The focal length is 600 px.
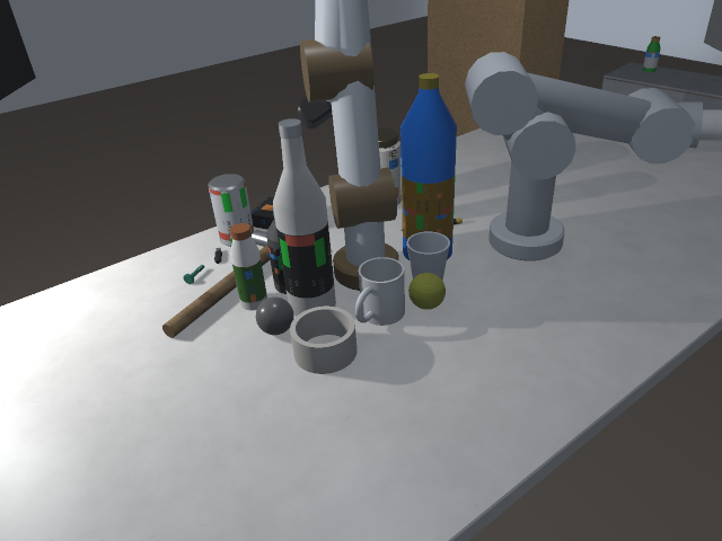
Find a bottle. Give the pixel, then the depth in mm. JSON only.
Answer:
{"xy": [428, 165], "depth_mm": 929}

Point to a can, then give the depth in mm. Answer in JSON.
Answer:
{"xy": [229, 204], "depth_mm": 1066}

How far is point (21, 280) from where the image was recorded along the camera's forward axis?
8.483 ft

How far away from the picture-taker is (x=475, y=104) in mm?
888

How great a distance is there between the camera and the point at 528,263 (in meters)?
1.021

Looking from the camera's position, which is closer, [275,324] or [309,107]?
[275,324]

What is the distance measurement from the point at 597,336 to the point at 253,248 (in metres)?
0.520

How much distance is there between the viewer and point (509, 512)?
5.048 ft

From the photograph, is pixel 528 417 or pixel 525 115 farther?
pixel 525 115

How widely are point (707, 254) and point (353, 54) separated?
684mm

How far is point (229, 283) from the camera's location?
38.67 inches

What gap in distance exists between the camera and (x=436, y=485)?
66.6cm

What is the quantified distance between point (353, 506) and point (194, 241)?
26.06 inches

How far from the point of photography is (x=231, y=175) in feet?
3.590

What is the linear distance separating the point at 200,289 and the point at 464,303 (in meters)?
0.440

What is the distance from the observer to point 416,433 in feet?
2.389

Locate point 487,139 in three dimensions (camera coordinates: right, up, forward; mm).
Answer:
(316, 327, 1486)

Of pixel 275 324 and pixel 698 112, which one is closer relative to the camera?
pixel 275 324

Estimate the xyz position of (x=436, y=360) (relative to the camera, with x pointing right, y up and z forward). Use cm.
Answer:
(10.5, -12.5, 83.4)

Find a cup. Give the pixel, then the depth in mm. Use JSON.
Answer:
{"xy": [431, 259], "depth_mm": 930}
